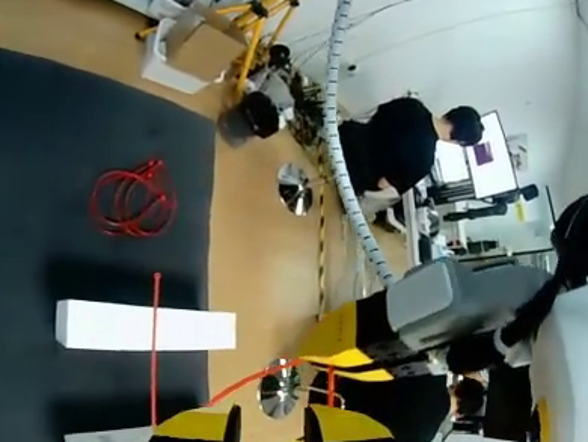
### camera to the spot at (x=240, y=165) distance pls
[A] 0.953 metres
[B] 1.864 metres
B

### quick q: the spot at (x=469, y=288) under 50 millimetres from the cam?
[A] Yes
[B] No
B

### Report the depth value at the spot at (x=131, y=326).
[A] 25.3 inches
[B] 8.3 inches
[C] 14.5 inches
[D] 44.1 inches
C

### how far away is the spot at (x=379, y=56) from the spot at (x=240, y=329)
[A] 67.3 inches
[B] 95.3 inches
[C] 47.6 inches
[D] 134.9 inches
B

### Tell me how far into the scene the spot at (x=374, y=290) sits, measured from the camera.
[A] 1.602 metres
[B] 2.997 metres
B

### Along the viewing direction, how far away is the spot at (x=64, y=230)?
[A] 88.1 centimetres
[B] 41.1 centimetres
B

